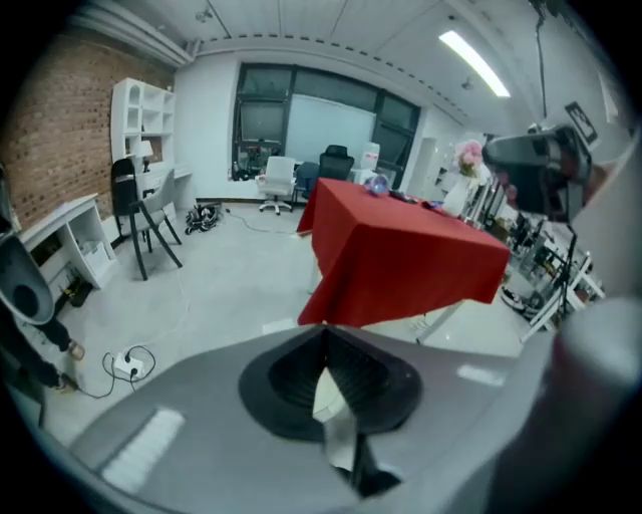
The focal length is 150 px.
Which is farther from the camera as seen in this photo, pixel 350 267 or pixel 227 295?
pixel 227 295

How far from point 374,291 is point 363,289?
31 millimetres

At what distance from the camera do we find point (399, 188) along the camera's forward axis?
3204 millimetres

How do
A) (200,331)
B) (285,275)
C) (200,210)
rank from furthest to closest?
(200,210), (285,275), (200,331)

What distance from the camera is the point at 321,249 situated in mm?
528

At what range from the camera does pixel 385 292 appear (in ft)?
1.061

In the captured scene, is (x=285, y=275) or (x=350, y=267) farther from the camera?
(x=285, y=275)

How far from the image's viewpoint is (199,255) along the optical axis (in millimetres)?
1181

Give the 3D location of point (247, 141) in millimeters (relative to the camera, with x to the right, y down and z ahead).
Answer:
(-1386, -1995, 2248)

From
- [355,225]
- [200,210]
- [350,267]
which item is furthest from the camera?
[200,210]

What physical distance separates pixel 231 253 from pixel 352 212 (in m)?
1.376

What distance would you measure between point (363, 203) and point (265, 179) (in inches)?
94.59

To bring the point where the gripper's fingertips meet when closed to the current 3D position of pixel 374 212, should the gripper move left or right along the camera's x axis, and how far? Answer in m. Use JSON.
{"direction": "right", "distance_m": 0.105}

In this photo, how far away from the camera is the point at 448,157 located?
222.6 centimetres

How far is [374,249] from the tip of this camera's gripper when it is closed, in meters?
0.179

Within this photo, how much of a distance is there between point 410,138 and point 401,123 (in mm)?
370

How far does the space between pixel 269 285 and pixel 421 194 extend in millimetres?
3144

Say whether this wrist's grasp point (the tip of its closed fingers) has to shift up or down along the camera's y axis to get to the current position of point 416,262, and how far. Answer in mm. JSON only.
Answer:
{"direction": "up", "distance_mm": 26}

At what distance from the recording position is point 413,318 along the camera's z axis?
986 millimetres

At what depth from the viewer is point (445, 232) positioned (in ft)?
1.012

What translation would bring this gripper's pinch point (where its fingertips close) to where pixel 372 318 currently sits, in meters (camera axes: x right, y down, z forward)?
(0.122, 0.127, 0.255)

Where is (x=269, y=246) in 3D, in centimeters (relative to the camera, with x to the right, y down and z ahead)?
(-55.1, -3.5, 150.4)

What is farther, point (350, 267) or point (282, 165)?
point (282, 165)

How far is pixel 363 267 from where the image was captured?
27.5 centimetres

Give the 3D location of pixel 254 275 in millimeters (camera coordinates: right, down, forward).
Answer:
(-545, 205, 1131)

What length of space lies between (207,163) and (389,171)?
362.2 cm

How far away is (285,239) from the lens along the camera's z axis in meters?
1.671
